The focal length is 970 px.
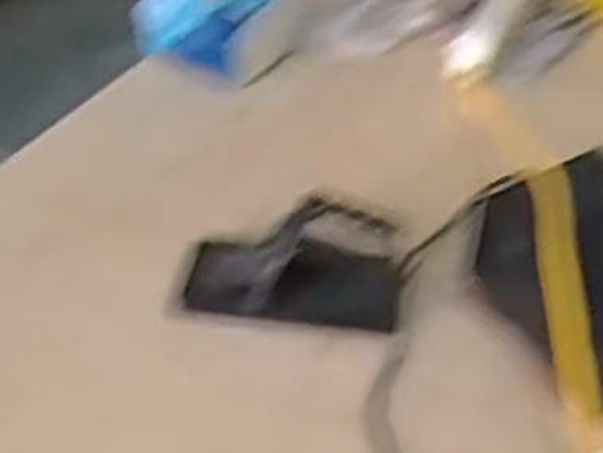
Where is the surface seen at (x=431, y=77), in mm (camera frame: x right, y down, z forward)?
(118, -136, 899)

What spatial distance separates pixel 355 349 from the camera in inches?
26.58

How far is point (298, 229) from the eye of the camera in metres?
0.672

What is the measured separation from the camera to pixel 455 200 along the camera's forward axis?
0.781m

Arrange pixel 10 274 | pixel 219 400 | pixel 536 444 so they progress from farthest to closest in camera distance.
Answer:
1. pixel 10 274
2. pixel 219 400
3. pixel 536 444

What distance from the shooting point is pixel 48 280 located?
29.12 inches

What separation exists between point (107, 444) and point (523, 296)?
0.296 metres

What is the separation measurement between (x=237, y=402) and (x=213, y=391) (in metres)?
0.020

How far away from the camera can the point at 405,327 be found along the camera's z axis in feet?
2.238

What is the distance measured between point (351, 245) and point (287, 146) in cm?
17.8

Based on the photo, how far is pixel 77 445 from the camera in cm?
65.5

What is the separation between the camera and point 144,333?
2.311 feet

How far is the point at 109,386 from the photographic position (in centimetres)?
68.5

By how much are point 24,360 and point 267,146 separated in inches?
10.90

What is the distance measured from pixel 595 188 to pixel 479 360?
14.0 cm

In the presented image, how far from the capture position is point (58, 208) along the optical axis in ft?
2.639

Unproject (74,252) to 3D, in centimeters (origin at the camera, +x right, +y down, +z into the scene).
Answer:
(-18.1, 2.0, 77.2)

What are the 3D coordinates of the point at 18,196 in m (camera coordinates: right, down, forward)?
(-0.234, -0.025, 0.802)

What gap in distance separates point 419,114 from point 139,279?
29.8 centimetres

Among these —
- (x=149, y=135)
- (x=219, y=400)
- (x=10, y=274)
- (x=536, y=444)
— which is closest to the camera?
(x=536, y=444)

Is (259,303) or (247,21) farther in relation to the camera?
(247,21)

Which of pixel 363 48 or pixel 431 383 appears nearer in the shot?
pixel 431 383

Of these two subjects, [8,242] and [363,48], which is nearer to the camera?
[8,242]
